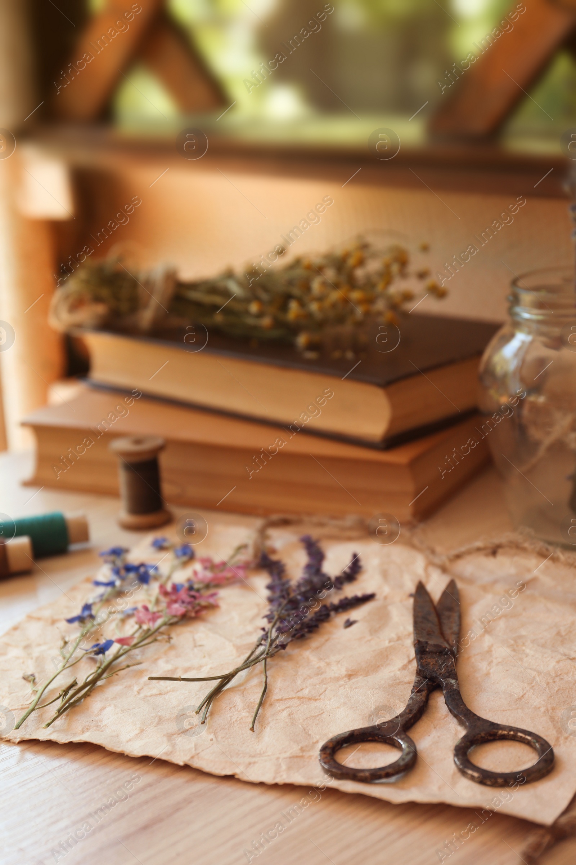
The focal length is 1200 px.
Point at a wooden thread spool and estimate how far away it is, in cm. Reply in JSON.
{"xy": [140, 482], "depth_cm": 57.2}
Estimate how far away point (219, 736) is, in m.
0.42
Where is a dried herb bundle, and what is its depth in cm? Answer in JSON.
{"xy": [251, 295], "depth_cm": 64.6}
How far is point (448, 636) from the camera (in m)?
0.46
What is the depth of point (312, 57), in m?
0.75
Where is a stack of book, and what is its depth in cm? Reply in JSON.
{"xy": [280, 418], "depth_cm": 60.6}
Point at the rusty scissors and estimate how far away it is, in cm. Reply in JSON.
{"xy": [425, 682], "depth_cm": 43.2}
